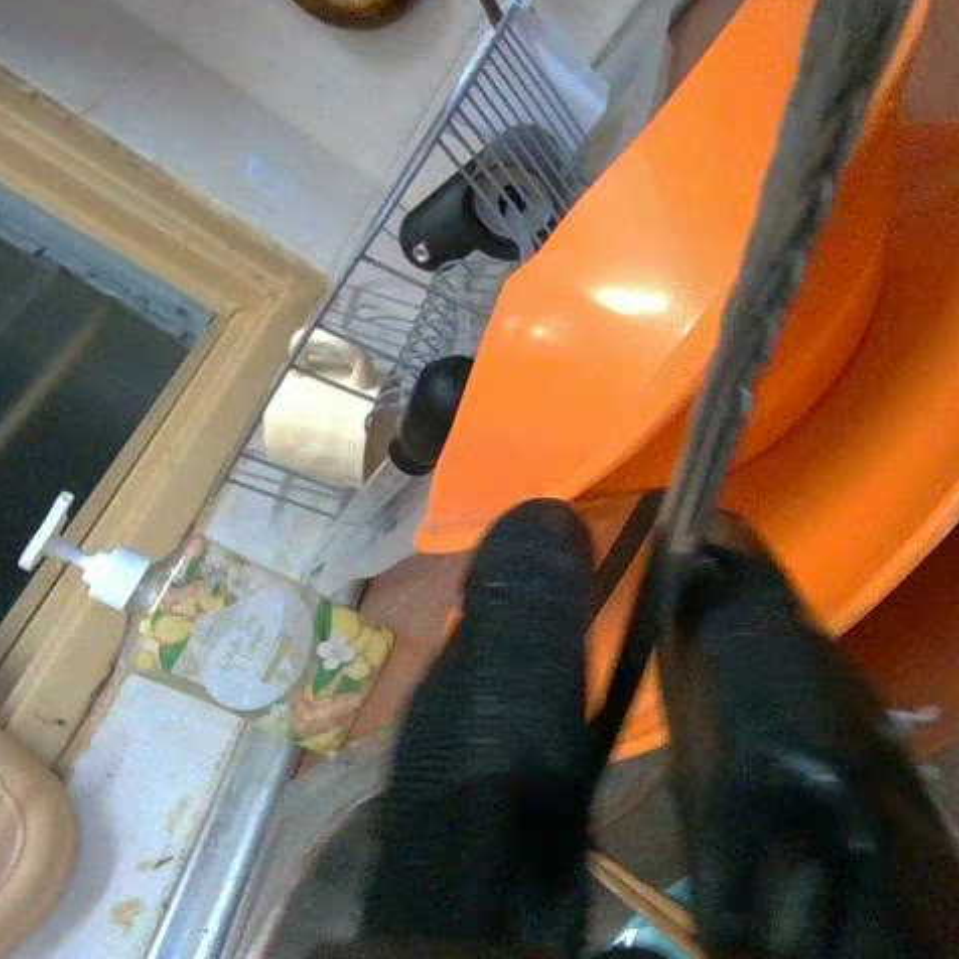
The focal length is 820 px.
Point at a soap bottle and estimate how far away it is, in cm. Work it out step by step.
Pixel: (222, 627)
Opposite edges: (32, 537), (364, 698)
Span in pixels = √((364 − 32)² + (698 − 537)²) = 369 px
Real span ≈ 18.3 cm
Depth = focal length × real span ÷ span in pixels = 820 × 18.3 ÷ 369 = 40.7 cm
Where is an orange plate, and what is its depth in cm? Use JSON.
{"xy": [857, 494], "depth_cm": 18.5}
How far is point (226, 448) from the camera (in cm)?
61.7
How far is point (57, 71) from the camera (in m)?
0.683
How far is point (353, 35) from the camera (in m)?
0.748
